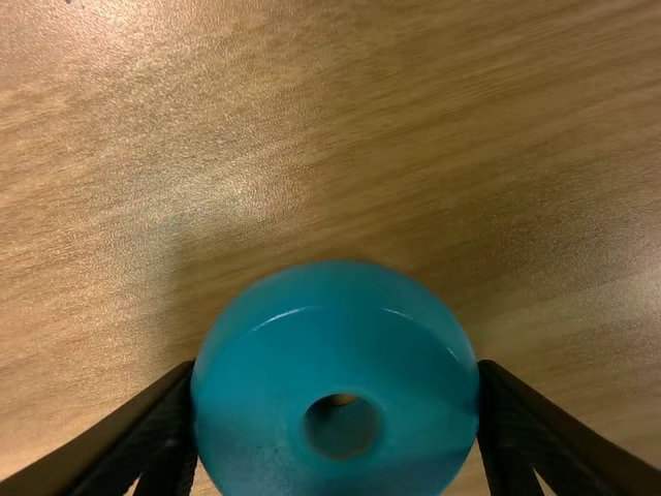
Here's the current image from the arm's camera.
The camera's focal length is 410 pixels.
- What is the distance between the spot at pixel (80, 37) and the spot at pixel (166, 429), measured point to point in m?
- I get 0.076 meters.
- If I'm looking through this camera, how far away is the spot at pixel (166, 429) in m?
- Maybe 0.076 meters.
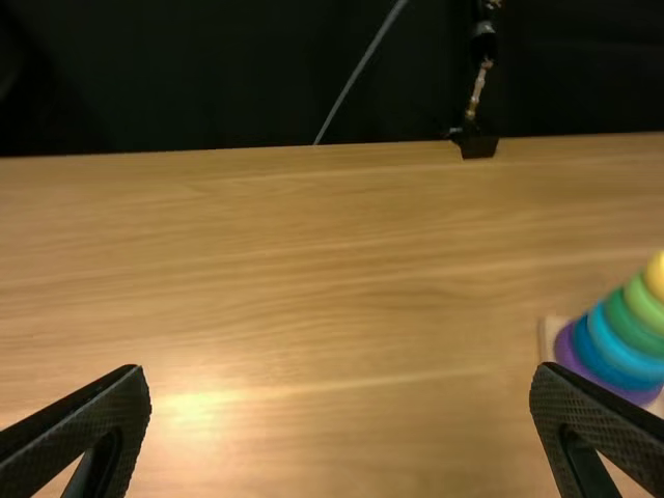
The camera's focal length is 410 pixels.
- What is the distance between the spot at pixel (244, 296) and the spot at pixel (50, 135), measured point to point in m?
- I get 0.438 meters.
- If I'm looking through this camera, how far away is the spot at pixel (286, 225) in m?
- Maybe 0.462 meters.
